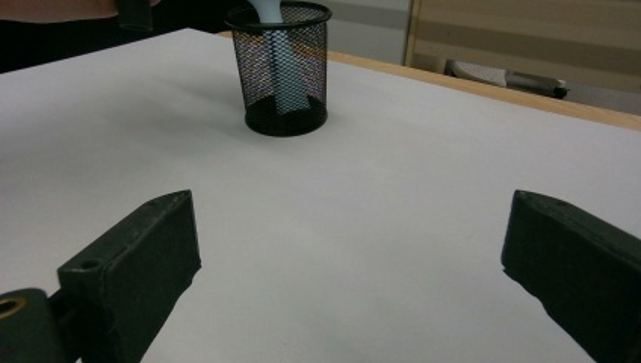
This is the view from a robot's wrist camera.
the surface at <141, 161> or the surface at <493, 123> farther away - The surface at <493, 123>
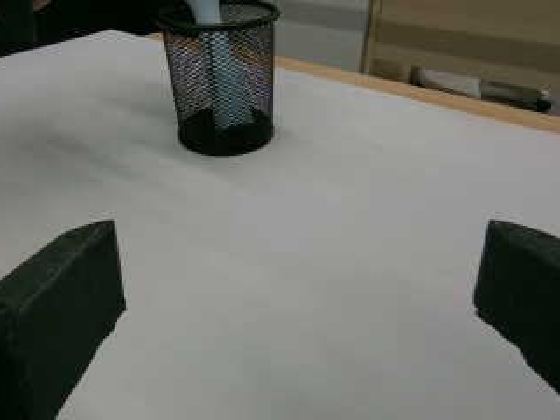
the surface at <506, 27> or the surface at <294, 387> farther away - The surface at <506, 27>
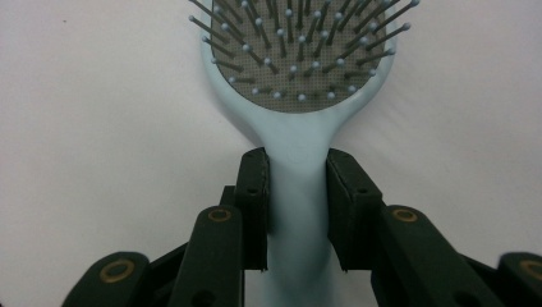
the surface at <192, 37> or the surface at <301, 128> farther away - The surface at <192, 37>
